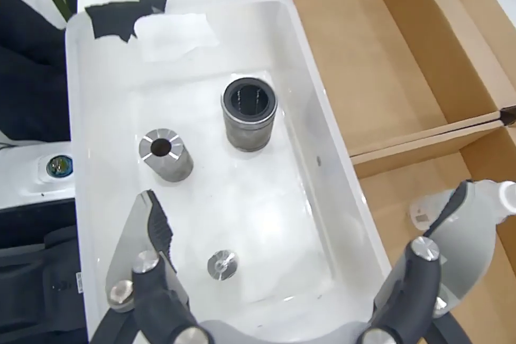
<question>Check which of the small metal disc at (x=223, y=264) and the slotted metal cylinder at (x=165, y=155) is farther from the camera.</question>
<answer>Measured from the camera, the farther of the small metal disc at (x=223, y=264) and the slotted metal cylinder at (x=165, y=155) is the slotted metal cylinder.</answer>
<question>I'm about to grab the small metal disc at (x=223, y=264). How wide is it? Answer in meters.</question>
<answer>The small metal disc at (x=223, y=264) is roughly 0.025 m across.</answer>
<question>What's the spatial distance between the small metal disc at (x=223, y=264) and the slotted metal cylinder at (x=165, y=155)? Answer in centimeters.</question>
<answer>The Euclidean distance from the small metal disc at (x=223, y=264) to the slotted metal cylinder at (x=165, y=155) measures 11.6 cm.</answer>
